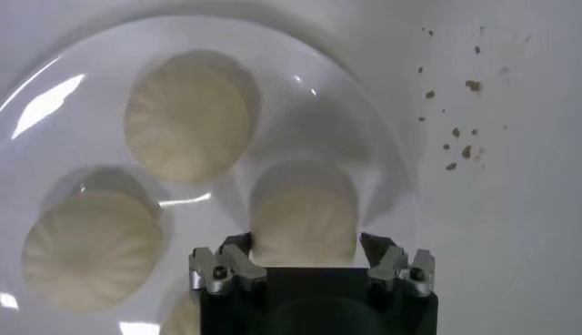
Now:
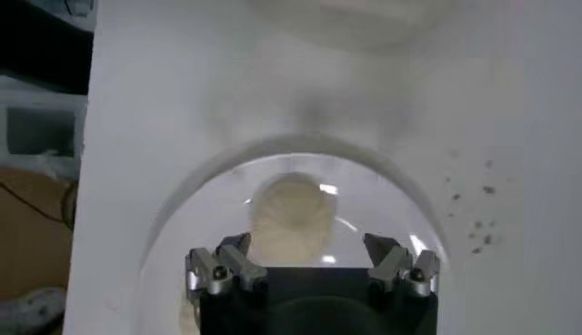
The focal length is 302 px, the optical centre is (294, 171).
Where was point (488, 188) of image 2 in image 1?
[474, 84]
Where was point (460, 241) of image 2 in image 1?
[431, 155]
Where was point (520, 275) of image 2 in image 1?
[503, 197]
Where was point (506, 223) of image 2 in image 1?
[494, 131]
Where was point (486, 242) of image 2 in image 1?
[467, 156]
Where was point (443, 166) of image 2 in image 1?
[415, 50]
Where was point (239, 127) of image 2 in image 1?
out of view
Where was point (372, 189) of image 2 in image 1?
[311, 80]
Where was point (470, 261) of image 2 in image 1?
[442, 181]
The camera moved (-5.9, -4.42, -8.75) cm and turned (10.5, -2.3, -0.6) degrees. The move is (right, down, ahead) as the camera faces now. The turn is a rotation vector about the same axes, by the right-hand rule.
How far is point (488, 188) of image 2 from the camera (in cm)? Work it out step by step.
Same point in image 1: (474, 84)
Lens distortion: small
Without the rotation = (474, 84) rotated by (-10.5, 2.3, 0.6) degrees = (485, 142)
Parallax in y = 142 - 188 = -46 px
Pixels from centre = 142 - 171 = -29 px
Depth = (focal length * move down - pixels from centre * move ahead) / parallax = (302 * (-4.42) - (-29) * (-8.75)) / (-46) = (-1334.84 - 253.75) / (-46) = -1588.59 / (-46) = 34.5 cm
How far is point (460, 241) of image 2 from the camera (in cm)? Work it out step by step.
Same point in image 1: (431, 155)
Lens distortion: small
Without the rotation = (431, 155) rotated by (-10.5, 2.3, 0.6) degrees = (447, 212)
Parallax in y = 212 - 241 = -29 px
Pixels from centre = 212 - 171 = 41 px
Depth = (focal length * move down - pixels from centre * move ahead) / parallax = (302 * (-4.42) - 41 * (-8.75)) / (-29) = (-1334.84 - (-358.75)) / (-29) = -976.09 / (-29) = 33.7 cm
